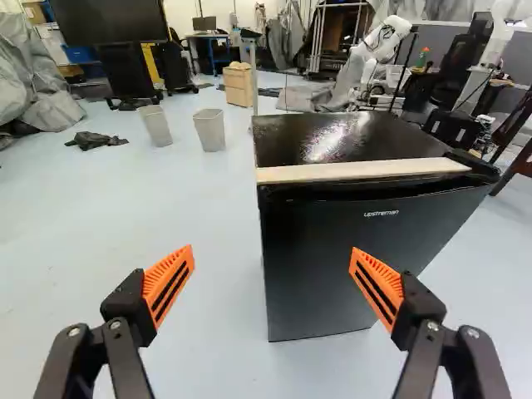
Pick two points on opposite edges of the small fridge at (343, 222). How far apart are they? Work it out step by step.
Real size ≈ 46.4 cm
Endpoints: (261, 229), (472, 212)
Size in the image = √((472 - 261)² + (229 - 212)²) = 212 px
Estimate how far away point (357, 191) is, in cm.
36.8
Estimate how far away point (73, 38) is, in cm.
270.2
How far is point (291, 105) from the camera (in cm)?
362.3
